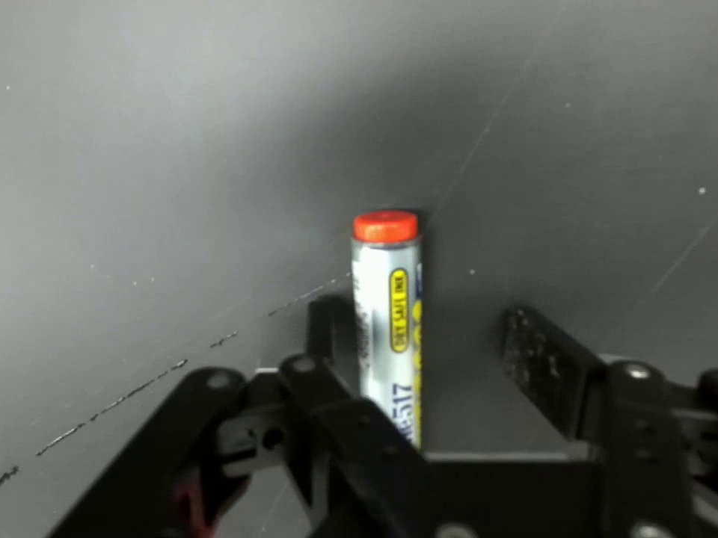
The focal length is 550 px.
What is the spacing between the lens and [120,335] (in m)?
0.177

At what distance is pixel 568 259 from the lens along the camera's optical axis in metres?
0.161

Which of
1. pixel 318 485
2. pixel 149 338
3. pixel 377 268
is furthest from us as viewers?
pixel 149 338

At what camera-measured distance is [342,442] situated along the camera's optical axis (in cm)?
9.0

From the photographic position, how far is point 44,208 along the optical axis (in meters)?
0.165

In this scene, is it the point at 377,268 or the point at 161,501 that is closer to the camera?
the point at 161,501

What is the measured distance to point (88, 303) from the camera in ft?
0.570

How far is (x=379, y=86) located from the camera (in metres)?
0.149

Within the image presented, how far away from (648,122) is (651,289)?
47 mm

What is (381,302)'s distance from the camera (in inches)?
5.87

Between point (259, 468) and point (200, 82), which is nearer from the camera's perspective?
point (259, 468)

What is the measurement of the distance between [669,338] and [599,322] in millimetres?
21

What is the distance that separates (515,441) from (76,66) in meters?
0.175

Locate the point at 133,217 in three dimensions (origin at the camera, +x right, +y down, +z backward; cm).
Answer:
(-6.9, -1.6, -16.4)

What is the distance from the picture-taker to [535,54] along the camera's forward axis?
145 mm

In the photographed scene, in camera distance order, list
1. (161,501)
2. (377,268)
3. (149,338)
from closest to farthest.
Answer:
(161,501), (377,268), (149,338)

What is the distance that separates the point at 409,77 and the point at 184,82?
6.2cm

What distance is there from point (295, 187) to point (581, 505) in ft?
0.353

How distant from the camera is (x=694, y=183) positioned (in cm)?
15.3

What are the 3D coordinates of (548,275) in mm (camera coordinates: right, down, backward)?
(55, 2, -163)

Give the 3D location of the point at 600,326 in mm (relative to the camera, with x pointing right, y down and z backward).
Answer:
(71, 17, -167)

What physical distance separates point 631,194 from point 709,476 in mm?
73
